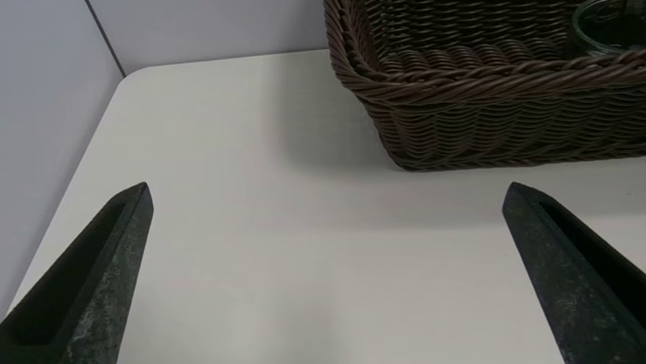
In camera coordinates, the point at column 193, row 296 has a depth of 28.6 centimetres.
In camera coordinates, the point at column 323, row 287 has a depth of 28.1 centimetres.
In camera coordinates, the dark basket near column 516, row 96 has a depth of 24.3 centimetres.
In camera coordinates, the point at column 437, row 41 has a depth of 41.3 centimetres.
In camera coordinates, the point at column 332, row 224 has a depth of 31.3 centimetres.
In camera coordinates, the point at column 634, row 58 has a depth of 23.6 centimetres.
